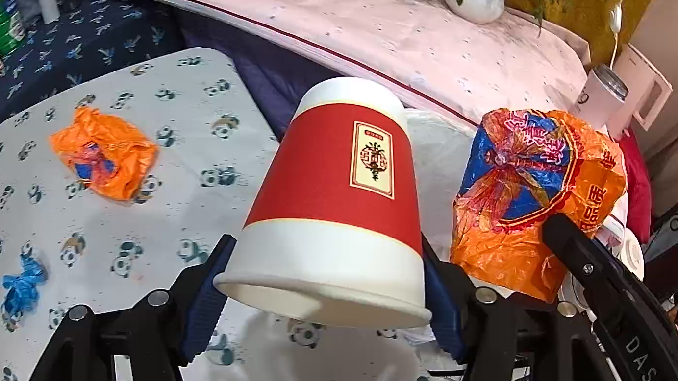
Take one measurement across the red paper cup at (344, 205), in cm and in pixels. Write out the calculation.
True size ≈ 5.3 cm
Opposite edges: (247, 216), (417, 198)
Size in the image = √((417 − 247)² + (216 − 198)²) = 171 px
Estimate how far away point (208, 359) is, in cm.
17.7
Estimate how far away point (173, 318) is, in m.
0.066
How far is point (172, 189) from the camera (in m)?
0.268
